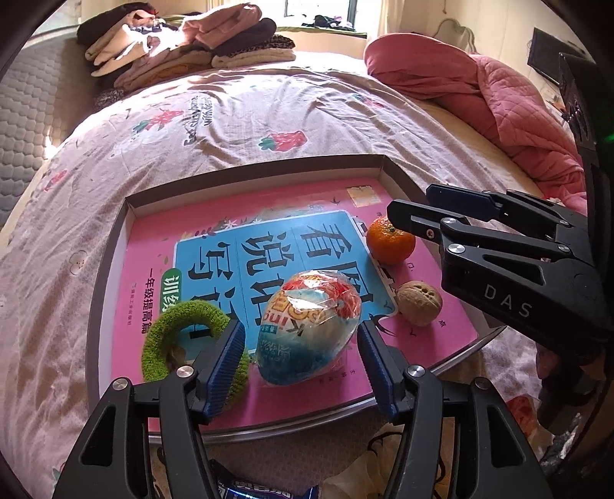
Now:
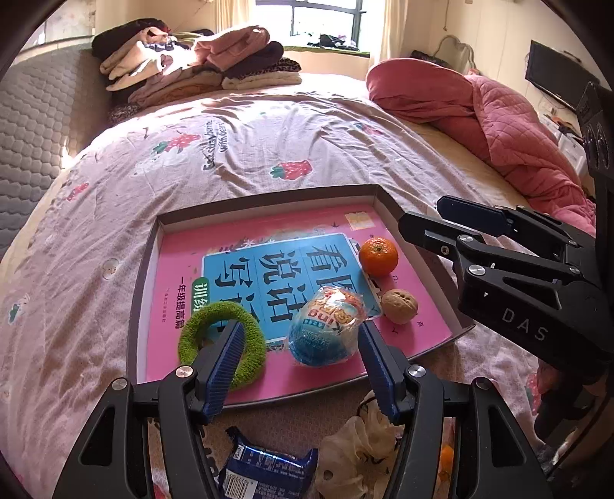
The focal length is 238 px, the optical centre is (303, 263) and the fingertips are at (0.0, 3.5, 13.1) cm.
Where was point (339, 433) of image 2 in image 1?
[346, 474]
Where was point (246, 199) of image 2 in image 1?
[228, 171]
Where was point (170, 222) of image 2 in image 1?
[141, 204]
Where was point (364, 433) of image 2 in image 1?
[377, 473]
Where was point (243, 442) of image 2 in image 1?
[224, 482]
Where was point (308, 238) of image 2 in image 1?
[303, 216]
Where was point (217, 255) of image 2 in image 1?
[192, 240]
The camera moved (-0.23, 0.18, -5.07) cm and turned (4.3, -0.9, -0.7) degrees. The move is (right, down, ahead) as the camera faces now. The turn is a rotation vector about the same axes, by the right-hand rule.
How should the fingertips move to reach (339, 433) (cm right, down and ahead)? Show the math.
Match in image 1: (346, 474)
Lens distortion: too large to triangulate
Depth ≈ 12.3 cm
Right of the camera ≈ 2.3 cm
Down from the camera ≈ 11.0 cm
From the fingertips = (right, down, depth) - fingertips = (2.3, 11.0, 12.3) - (0.0, 3.5, 13.1) = (2.3, 7.5, -0.8) cm
Would the fingertips close on that exact spot? no
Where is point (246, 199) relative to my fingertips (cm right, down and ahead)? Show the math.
Match in image 1: (228, 171)
Lens distortion: too large to triangulate
Depth ≈ 27.9 cm
Right of the camera ≈ -7.0 cm
Down from the camera ≈ -7.9 cm
From the fingertips = (right, down, depth) - fingertips = (-7.0, -7.9, 27.9) - (0.0, 3.5, 13.1) = (-7.0, -11.4, 14.8) cm
Would the fingertips close on that exact spot? no
